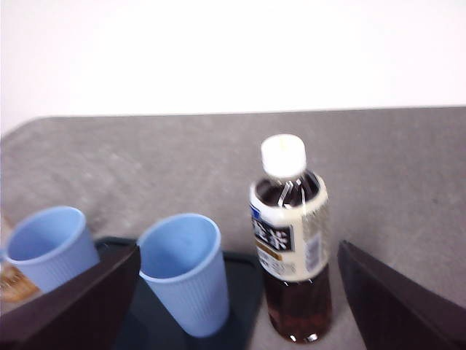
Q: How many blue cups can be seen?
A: There are two blue cups.
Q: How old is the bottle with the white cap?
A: Can't tell from the photo.
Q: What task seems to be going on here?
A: The gripper seems to be reaching to grasp the dark bottle with the white cap.
Q: Would you need to slide right to line up with the dark tea bottle seen at (291, 241)? Reply YES or NO.
A: YES.
Q: Give me the range from the camera to the dark tea bottle seen at (291, 241).
A: 0.242 meters.
